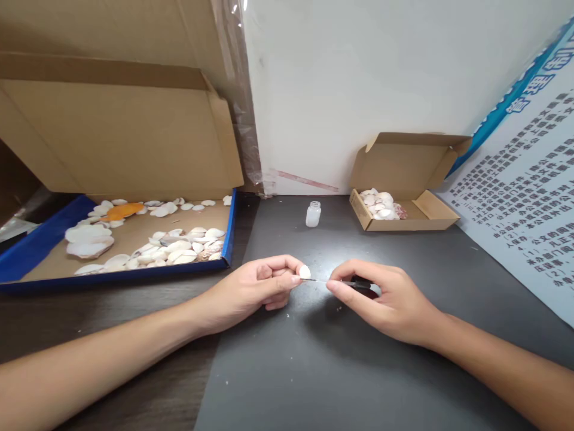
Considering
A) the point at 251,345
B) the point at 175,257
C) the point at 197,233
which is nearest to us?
the point at 251,345

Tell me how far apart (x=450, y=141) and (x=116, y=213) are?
0.610 m

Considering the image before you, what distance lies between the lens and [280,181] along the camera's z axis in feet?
1.303

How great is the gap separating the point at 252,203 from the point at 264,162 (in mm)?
118

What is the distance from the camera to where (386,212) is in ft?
0.995

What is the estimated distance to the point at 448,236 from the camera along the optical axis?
0.333 m

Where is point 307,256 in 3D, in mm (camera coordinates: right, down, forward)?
(33, 87, 298)

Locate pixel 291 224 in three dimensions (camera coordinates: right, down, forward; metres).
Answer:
(0.009, 0.022, 0.360)

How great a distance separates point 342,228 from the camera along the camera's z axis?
0.351 m

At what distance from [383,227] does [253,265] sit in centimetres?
25.5

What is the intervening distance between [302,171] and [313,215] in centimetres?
12.8

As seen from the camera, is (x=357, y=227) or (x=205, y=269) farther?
(x=357, y=227)

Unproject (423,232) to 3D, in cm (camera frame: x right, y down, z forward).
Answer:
(26.9, 4.5, 34.4)

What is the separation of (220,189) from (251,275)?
26.6 cm

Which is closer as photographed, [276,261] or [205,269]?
[276,261]

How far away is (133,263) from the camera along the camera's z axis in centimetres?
28.1

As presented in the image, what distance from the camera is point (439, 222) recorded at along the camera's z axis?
0.330m

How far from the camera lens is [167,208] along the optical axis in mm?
381

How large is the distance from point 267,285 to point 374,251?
0.206m

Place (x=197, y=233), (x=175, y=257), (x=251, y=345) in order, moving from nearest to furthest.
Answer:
1. (x=251, y=345)
2. (x=175, y=257)
3. (x=197, y=233)

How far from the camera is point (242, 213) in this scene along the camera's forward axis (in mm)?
387

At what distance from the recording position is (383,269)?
173mm
